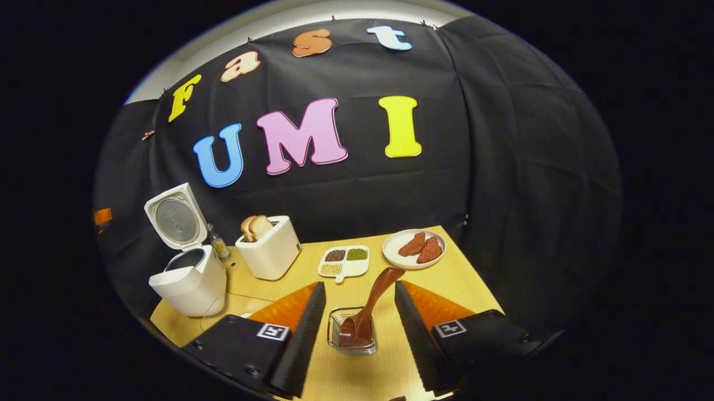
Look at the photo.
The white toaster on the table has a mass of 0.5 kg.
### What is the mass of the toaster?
0.5 kg

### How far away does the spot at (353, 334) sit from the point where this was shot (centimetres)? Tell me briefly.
Depth: 21.0 centimetres.

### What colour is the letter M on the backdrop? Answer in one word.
Pink

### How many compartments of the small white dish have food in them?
Three compartments

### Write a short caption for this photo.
A robot gripper reaches over a table set with food and kitchen items in front of a dark backdrop with colourful letters.

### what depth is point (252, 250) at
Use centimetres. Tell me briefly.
44.6 centimetres, roughly.

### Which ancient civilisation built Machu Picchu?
The Inca

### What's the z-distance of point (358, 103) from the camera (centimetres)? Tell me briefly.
61.5 centimetres or so.

